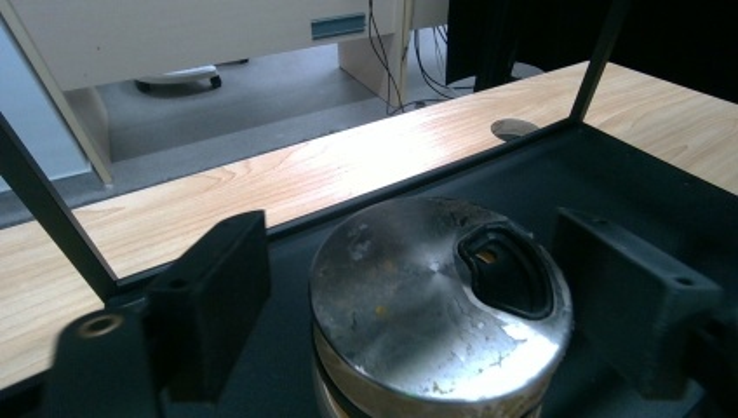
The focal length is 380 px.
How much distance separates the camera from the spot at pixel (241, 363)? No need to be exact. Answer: 19 cm
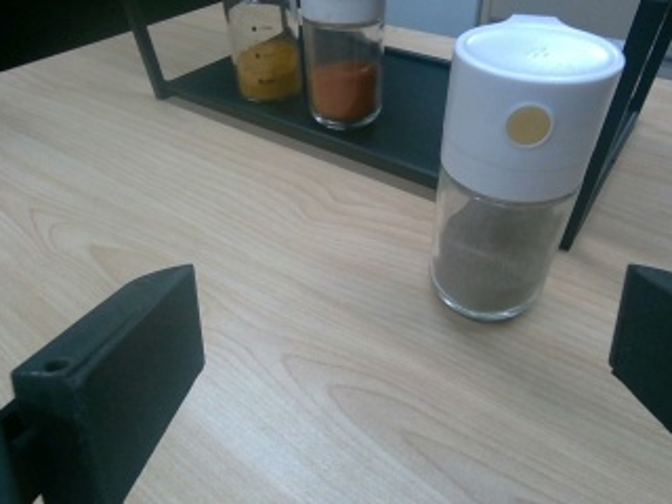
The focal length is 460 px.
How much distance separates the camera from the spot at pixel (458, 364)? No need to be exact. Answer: 21 cm
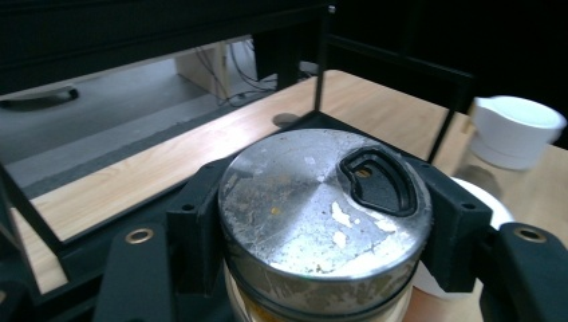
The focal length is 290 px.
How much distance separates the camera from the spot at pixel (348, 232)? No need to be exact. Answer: 7 cm
